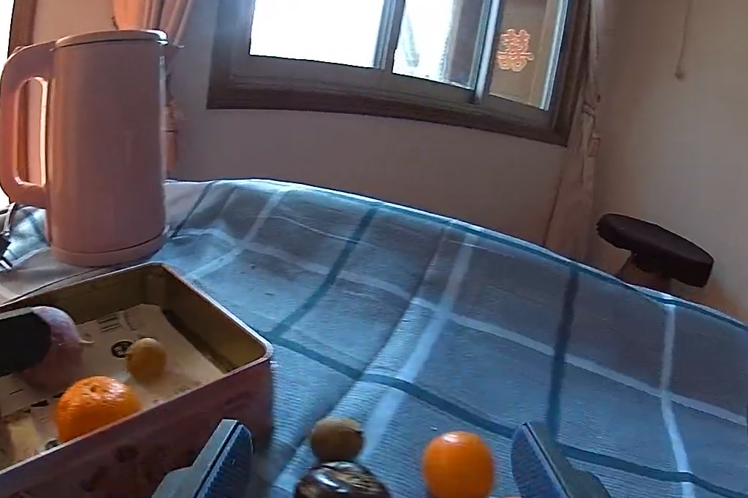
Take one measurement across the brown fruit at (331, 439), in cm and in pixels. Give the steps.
Real span ≈ 2.8 cm
Edges: (309, 441), (364, 437)
Apparent span = sqrt((364 - 309)^2 + (441 - 437)^2) = 55 px
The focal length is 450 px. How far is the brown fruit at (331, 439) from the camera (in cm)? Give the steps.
Distance from the camera = focal length * real span / apparent span = 450 * 2.8 / 55 = 22.9 cm
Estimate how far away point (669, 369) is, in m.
0.332
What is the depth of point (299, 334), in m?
0.329
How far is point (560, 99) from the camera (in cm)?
197.0
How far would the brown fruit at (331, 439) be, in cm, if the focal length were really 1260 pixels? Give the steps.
Distance from the camera = focal length * real span / apparent span = 1260 * 2.8 / 55 = 64.1 cm
